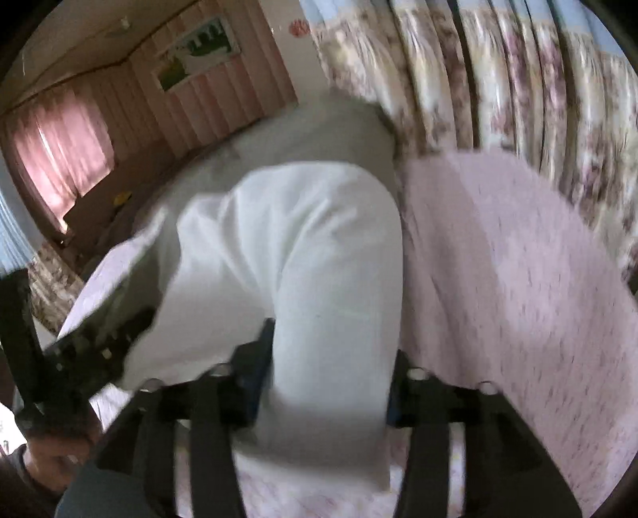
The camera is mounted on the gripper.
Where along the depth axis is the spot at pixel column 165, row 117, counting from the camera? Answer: That's 256 cm.
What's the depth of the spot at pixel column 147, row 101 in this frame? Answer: Maybe 232 cm.
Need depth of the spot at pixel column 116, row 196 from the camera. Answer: Estimated at 207 cm.
